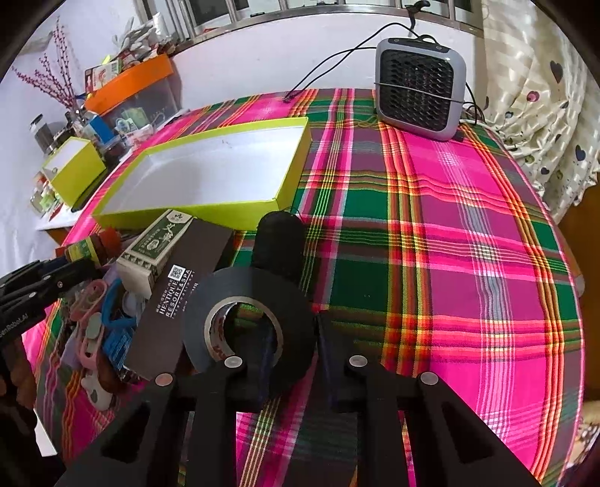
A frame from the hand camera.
how far away is the point at (317, 61) from the point at (407, 401)
[centimeters]
=> Roughly 66.2 centimeters.
Is the point at (260, 124) in front of the point at (186, 238), as seen from the camera? Write 1 for yes and 0 for no.
=> 0
Estimate the distance from the camera to the point at (320, 145). [centimeters]
=> Close to 25.3 centimeters.
For the log: distance between the point at (279, 116) and the point at (186, 238)? [centimeters]
=> approx 28.8 centimeters
Depth to the point at (327, 265), please. [centimeters]
=> It's about 16.0 centimeters away.
Is the point at (407, 401) less than 10 centimeters from the camera? Write 1 for yes and 0 for no.
=> 1
